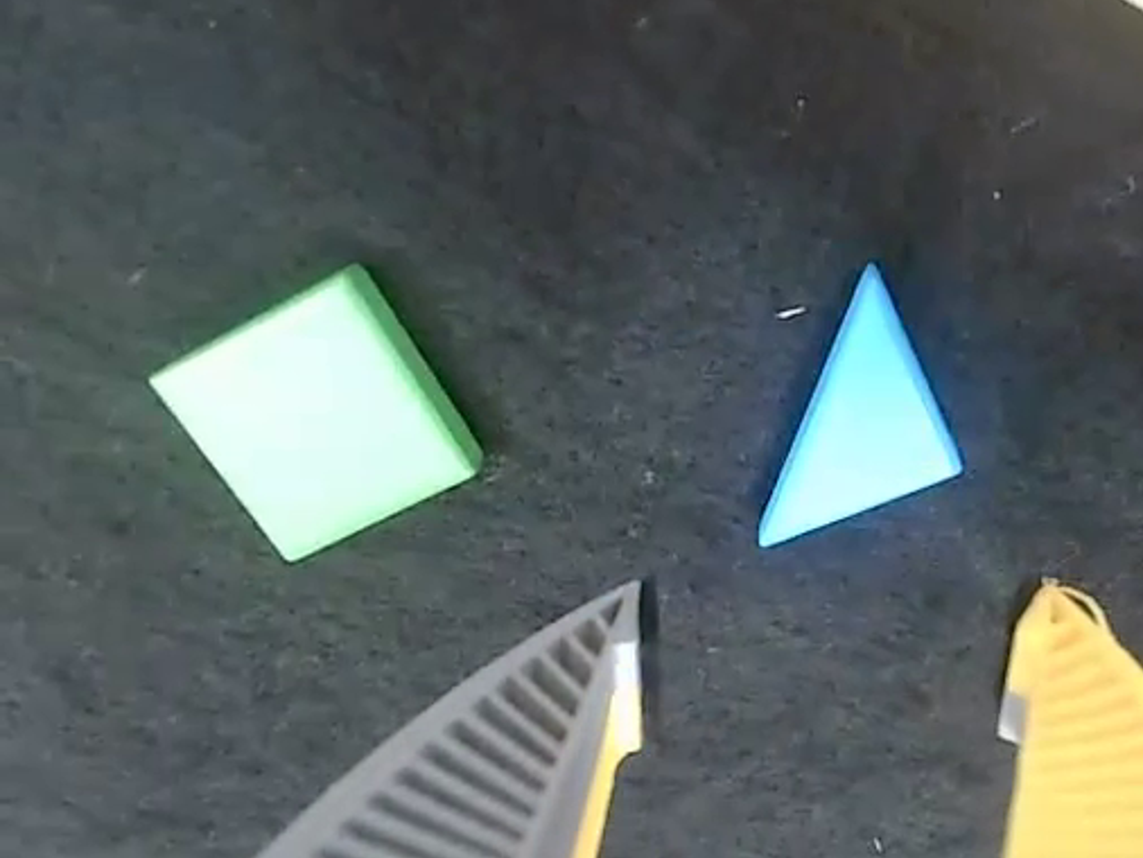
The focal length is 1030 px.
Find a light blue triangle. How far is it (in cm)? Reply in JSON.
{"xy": [861, 416], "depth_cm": 15.7}
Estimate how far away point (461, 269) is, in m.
0.158
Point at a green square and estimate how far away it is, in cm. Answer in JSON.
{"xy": [317, 412], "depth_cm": 15.7}
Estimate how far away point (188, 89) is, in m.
0.148
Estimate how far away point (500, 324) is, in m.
0.161
